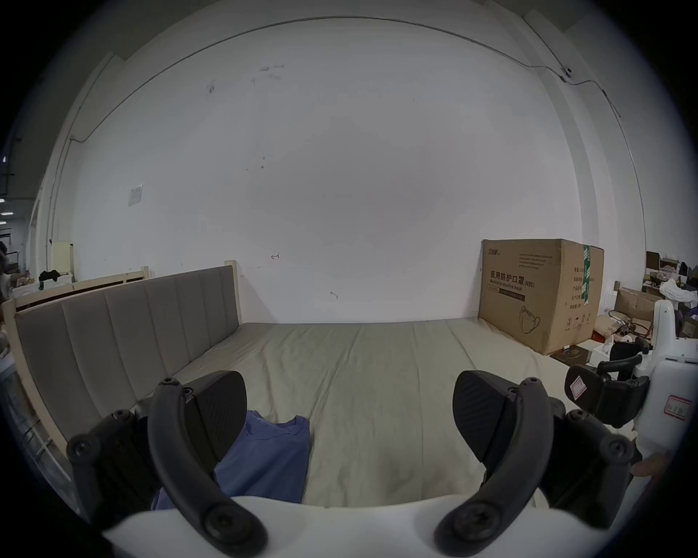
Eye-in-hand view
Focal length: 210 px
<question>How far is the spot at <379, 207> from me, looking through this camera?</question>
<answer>108.4 cm from the camera.</answer>
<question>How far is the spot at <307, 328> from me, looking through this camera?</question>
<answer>106.1 cm from the camera.</answer>
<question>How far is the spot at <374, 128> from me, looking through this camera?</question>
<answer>100.9 cm from the camera.</answer>
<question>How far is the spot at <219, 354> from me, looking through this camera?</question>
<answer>73.4 cm from the camera.</answer>
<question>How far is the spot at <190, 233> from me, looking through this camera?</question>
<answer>108.6 cm from the camera.</answer>
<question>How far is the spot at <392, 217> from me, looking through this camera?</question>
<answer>109.3 cm from the camera.</answer>
